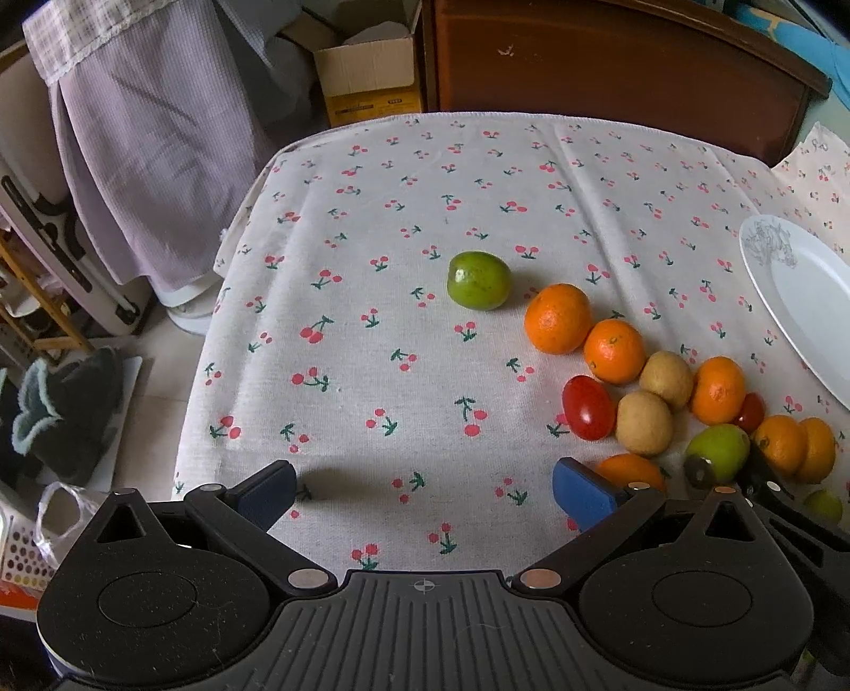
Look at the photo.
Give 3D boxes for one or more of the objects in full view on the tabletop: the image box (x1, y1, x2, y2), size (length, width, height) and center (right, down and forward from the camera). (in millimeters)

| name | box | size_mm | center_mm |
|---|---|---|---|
| green lime | [684, 424, 750, 489] | [30, 24, 23] | [123, 47, 131] |
| light brown round fruit | [639, 351, 694, 410] | [26, 19, 22] | [106, 17, 153] |
| green lime | [447, 251, 511, 310] | [29, 20, 24] | [26, -28, 188] |

